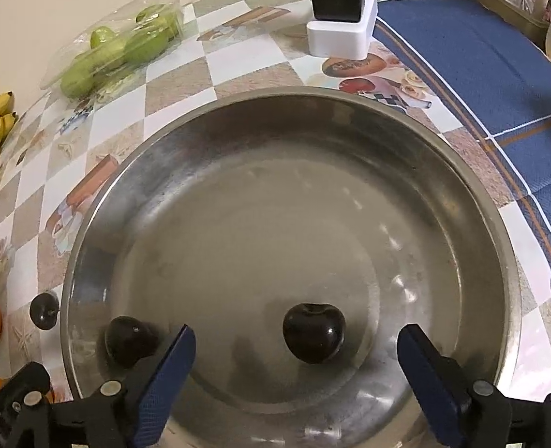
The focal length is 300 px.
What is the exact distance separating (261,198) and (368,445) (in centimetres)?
14.4

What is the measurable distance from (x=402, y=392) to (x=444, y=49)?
272 mm

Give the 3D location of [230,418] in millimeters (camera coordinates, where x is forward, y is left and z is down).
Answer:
(125, 25, 97)

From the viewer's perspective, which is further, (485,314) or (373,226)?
(373,226)

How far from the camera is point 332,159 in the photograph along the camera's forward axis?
0.548ft

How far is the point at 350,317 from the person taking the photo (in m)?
0.135

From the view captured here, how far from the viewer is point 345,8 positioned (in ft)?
0.593

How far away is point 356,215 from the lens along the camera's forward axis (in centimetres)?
15.5

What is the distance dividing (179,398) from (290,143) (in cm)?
15.9

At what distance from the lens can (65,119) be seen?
282 millimetres

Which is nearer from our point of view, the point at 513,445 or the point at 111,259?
the point at 513,445

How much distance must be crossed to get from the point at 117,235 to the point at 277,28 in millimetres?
243

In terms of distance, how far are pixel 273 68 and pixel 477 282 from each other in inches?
8.43

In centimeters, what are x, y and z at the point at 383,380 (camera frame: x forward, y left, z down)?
(11.8, -5.0, 7.3)

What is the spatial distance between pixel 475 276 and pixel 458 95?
147 mm

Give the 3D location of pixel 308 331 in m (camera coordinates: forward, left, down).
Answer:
(0.116, -0.014, 0.044)

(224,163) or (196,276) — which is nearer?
(196,276)

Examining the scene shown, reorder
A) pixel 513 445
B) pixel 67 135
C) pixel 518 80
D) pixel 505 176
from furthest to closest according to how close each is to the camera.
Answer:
pixel 67 135
pixel 518 80
pixel 505 176
pixel 513 445

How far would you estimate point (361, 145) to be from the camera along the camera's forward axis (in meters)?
0.157

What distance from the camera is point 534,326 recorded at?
10.6 cm

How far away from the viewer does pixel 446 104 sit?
0.577 ft

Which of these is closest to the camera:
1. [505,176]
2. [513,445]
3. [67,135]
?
[513,445]

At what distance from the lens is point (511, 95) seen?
0.557ft
